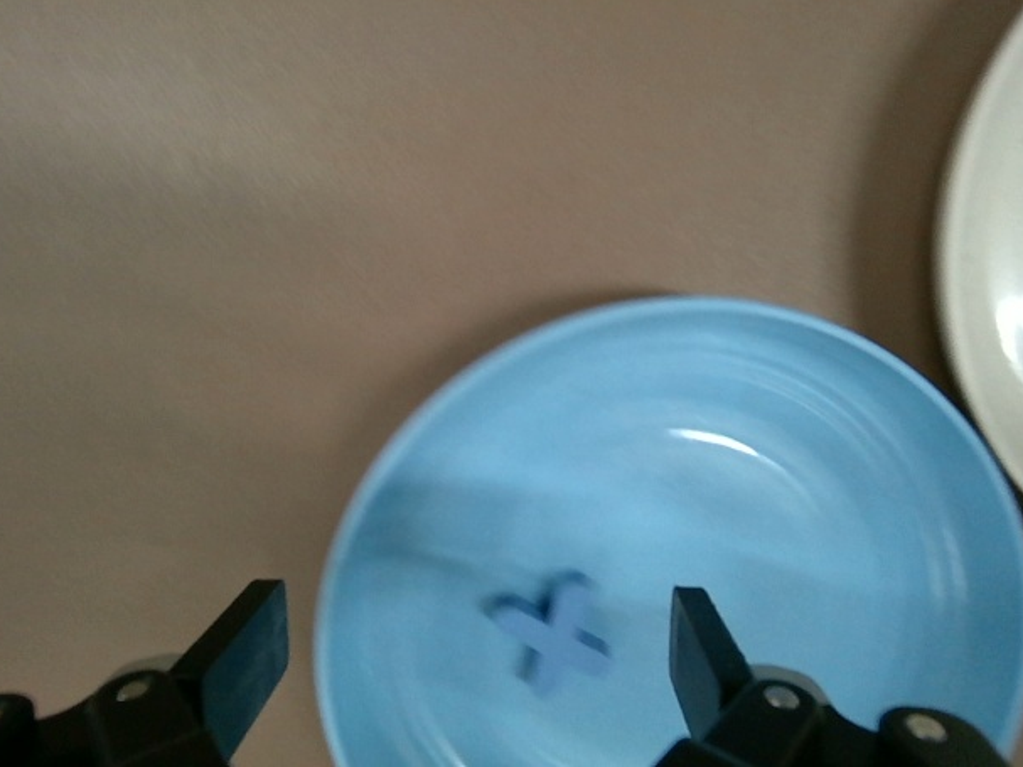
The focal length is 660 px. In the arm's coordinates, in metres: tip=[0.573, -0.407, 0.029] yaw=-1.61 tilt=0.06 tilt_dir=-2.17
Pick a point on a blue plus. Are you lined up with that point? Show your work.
Blue plus: at (551, 632)
Spot straight below the gripper: (481, 567)
Error right in the image ≈ 0.020 m
Error up in the image ≈ -0.020 m
Image right, in the arm's axes = (cos(yaw), sin(yaw)) = (cos(-1.61), sin(-1.61)) = (-0.039, -0.999)
Image up, in the arm's axes = (-sin(yaw), cos(yaw)) = (0.999, -0.039)
Move = error right × image right + error up × image up = 0.020 × (-0.039, -0.999) + (-0.020) × (0.999, -0.039) = (-0.021, -0.019) m
New position = tip + move = (0.573, -0.407) + (-0.021, -0.019) = (0.552, -0.426) m
Length of the move = √((-0.021)² + (-0.019)²) = 0.028 m
Lined up (within 0.02 m)? 0.028 ≥ 0.02, so no
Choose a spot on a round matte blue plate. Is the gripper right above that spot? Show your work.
Round matte blue plate: at (730, 447)
Spot straight below the gripper: (481, 567)
Error right in the image ≈ 0.074 m
Error up in the image ≈ 0.035 m
Image right, in the arm's axes = (cos(yaw), sin(yaw)) = (cos(-1.61), sin(-1.61)) = (-0.039, -0.999)
Image up, in the arm's axes = (-sin(yaw), cos(yaw)) = (0.999, -0.039)
Move = error right × image right + error up × image up = 0.074 × (-0.039, -0.999) + 0.035 × (0.999, -0.039) = (0.032, -0.075) m
New position = tip + move = (0.573, -0.407) + (0.032, -0.075) = (0.605, -0.482) m
Length of the move = √(0.032² + (-0.075)²) = 0.082 m
Lined up (within 0.02 m)? 0.082 ≥ 0.02, so no
